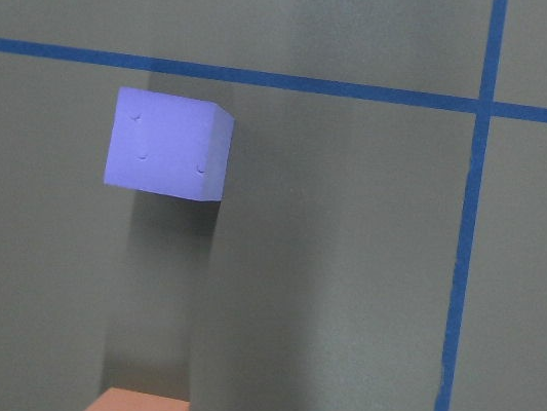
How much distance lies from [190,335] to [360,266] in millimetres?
135

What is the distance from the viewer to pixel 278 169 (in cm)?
34.5

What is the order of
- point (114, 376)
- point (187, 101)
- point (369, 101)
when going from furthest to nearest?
1. point (114, 376)
2. point (369, 101)
3. point (187, 101)

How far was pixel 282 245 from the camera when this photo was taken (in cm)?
34.6

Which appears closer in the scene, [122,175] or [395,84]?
[122,175]

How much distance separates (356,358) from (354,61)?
8.43 inches

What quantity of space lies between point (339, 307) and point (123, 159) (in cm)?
17.9

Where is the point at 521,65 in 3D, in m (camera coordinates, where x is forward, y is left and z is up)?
(0.327, -0.176, 0.099)

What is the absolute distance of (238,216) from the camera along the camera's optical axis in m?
0.349

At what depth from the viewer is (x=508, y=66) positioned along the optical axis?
328 millimetres

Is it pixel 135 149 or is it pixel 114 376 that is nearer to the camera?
pixel 135 149

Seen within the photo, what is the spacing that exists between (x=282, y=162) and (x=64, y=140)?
0.166 meters

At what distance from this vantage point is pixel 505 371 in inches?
13.06

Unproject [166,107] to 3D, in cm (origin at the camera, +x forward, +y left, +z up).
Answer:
(29.0, 6.5, 6.0)

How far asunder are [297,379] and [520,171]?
219 mm

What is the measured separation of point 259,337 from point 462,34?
263 millimetres

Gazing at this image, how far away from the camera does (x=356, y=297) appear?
13.43 inches

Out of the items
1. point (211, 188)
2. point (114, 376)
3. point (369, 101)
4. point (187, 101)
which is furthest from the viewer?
point (114, 376)

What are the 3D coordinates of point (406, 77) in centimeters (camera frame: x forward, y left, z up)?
(33.5, -9.6, 9.2)

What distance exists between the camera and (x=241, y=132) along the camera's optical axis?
1.140ft

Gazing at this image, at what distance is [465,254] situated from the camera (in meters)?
0.333

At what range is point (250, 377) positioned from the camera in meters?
0.350
